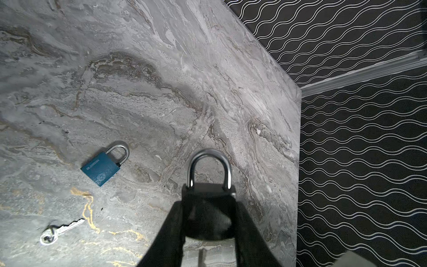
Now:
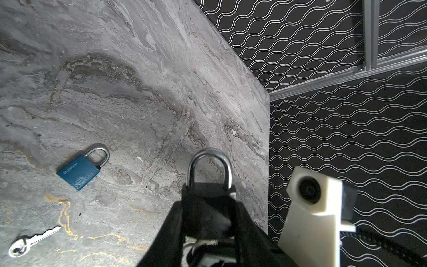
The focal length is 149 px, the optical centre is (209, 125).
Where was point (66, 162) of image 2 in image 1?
[90, 158]
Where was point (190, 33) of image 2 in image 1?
[211, 27]
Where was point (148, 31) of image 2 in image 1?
[168, 27]
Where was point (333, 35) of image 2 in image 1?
[389, 13]
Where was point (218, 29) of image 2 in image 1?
[242, 20]
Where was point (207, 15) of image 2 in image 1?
[230, 6]
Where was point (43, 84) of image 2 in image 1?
[70, 84]
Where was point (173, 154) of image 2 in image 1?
[192, 154]
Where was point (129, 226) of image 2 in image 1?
[147, 224]
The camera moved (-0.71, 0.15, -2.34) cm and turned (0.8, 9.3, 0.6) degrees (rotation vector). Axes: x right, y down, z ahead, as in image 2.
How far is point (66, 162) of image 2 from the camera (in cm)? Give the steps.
In image 1: (90, 158)
Lens distortion: small
With the camera's turn undone = (90, 158) rotated by (-0.8, -9.3, -0.6) degrees = (44, 167)
Parallax in x = 44 - 66 = -22 px
Pixels from centre = 44 - 209 = -165 px
Depth = (focal length * move right - pixels from centre * move ahead) / parallax = (149 * (-0.71) - (-165) * (-2.34)) / (-22) = (-105.79 - 386.1) / (-22) = -491.89 / (-22) = 22.4 cm
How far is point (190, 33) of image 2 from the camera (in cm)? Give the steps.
In image 1: (211, 27)
Lens distortion: small, but non-square pixels can throw off triangulation
Depth: about 43.9 cm
